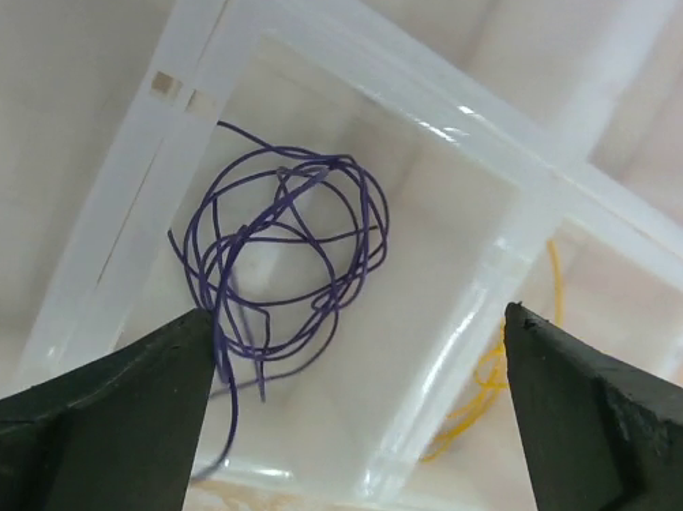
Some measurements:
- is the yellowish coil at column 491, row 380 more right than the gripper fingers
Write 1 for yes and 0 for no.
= 1
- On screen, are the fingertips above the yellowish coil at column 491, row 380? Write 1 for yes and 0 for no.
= 1
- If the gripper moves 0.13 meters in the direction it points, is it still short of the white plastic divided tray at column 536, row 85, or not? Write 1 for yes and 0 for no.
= 0
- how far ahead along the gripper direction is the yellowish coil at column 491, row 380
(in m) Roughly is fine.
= 0.06
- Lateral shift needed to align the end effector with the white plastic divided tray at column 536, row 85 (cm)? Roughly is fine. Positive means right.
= +6
